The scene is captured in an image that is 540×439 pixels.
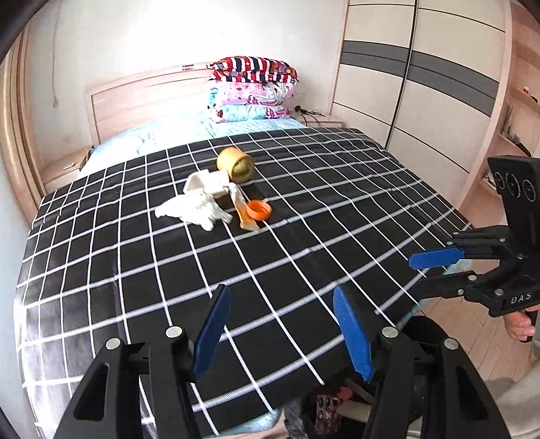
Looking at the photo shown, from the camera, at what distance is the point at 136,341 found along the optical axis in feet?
0.51

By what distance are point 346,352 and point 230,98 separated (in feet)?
5.28

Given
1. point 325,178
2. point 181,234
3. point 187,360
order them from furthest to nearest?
point 325,178 > point 181,234 > point 187,360

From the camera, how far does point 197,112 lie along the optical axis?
1.69 m

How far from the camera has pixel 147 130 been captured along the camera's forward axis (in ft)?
4.65

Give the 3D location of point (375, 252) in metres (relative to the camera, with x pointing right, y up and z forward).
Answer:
(0.136, -0.042, 0.260)

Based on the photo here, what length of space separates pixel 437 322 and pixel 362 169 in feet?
3.65

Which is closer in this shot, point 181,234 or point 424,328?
point 181,234

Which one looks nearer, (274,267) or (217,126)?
(274,267)

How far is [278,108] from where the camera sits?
1610mm

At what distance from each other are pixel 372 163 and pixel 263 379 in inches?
18.76

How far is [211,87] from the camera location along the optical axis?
4.736 ft

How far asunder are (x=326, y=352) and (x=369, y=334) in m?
0.12

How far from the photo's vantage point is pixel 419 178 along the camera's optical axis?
0.44 metres

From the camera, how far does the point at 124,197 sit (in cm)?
30.7

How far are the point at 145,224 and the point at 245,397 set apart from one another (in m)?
0.24

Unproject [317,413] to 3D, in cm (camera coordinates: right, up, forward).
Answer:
(8.4, -36.4, 28.8)

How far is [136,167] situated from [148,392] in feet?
1.29

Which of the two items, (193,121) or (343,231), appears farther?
(193,121)

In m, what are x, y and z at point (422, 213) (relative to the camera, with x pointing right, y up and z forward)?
(0.284, 0.017, 0.340)

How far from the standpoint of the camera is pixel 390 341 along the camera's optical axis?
0.06 metres

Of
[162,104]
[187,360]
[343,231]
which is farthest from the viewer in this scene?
[162,104]

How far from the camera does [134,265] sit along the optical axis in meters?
0.22
